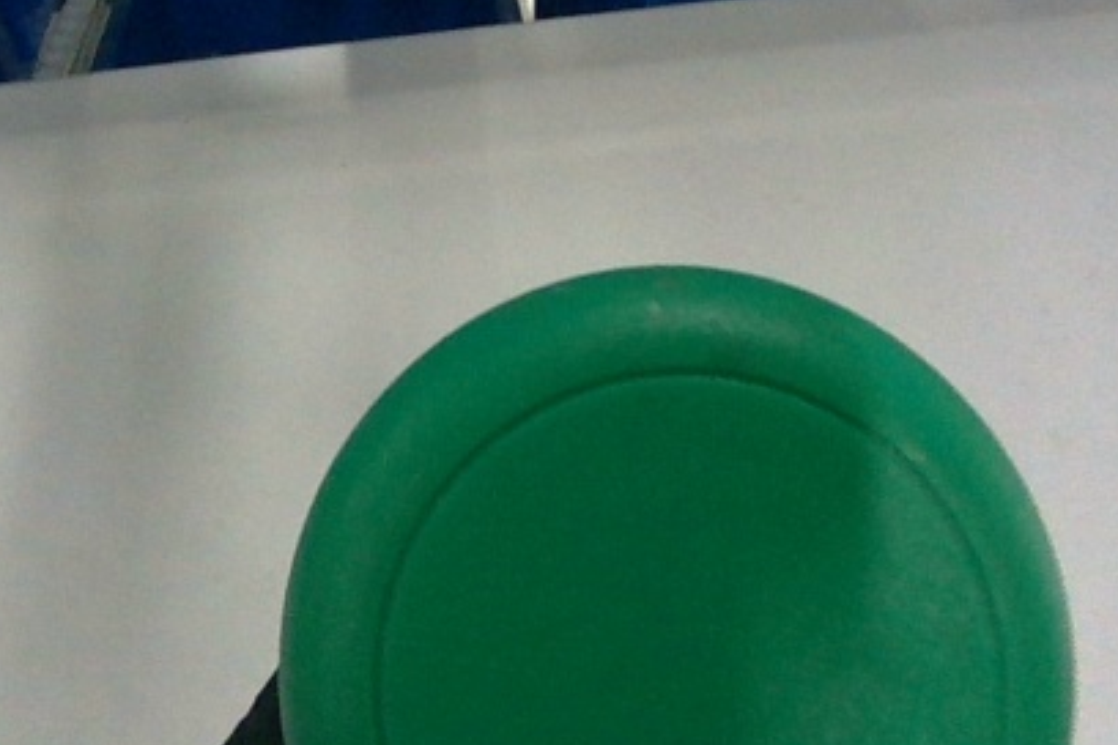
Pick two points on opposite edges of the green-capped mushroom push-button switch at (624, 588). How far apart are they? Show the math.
Physical span ≈ 4.6 cm
Opposite edges: (286, 588), (1064, 588)
Apparent span = 1064 − 286 = 778 px
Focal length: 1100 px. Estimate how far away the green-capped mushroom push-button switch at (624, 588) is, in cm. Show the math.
Depth = focal length × physical span / apparent span = 1100 × 4.6 / 778 = 6.5 cm
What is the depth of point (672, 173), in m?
0.405
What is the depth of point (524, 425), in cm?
6.3
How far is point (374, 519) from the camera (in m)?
0.063
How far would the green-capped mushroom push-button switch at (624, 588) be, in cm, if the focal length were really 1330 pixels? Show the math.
Depth = focal length × physical span / apparent span = 1330 × 4.6 / 778 = 7.9 cm
